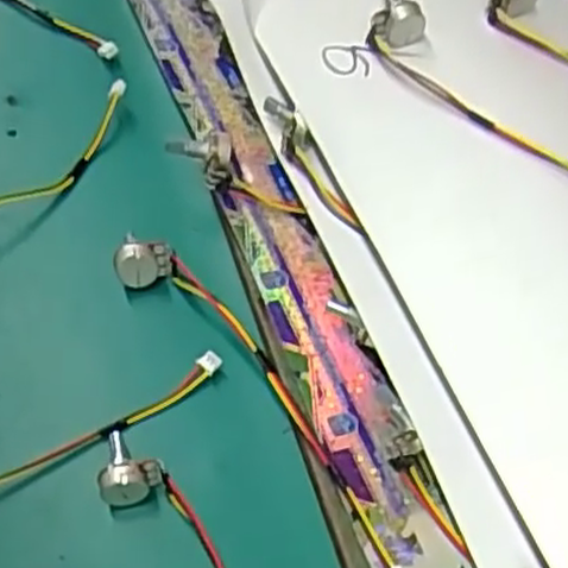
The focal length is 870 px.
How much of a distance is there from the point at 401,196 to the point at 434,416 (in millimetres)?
100

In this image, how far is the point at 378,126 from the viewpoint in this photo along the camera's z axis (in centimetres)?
35.8

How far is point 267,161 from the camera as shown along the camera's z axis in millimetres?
380

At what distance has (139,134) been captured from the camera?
0.408 metres

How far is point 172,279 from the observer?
350mm

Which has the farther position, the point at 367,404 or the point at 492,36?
the point at 492,36

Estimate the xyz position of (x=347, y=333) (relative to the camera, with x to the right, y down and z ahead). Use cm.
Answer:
(2.4, 1.9, 33.1)

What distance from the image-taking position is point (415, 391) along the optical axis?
295 millimetres

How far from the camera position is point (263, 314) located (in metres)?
0.333

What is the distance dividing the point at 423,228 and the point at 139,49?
16.1cm

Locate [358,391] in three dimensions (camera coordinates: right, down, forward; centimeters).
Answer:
(2.7, 3.9, 31.4)

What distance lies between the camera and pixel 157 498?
297 mm

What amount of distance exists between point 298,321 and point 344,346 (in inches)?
0.77

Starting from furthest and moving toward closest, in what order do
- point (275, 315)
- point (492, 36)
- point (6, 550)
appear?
point (492, 36)
point (275, 315)
point (6, 550)

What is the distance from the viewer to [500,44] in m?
0.383

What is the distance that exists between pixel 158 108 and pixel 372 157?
4.22 inches

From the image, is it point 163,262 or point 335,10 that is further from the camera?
point 335,10

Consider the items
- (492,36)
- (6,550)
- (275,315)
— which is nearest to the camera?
(6,550)

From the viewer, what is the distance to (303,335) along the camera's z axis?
32.6 centimetres

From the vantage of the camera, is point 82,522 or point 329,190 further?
point 329,190

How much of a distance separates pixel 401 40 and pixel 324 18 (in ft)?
0.118

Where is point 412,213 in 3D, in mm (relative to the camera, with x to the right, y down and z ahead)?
(51, -27, 347)
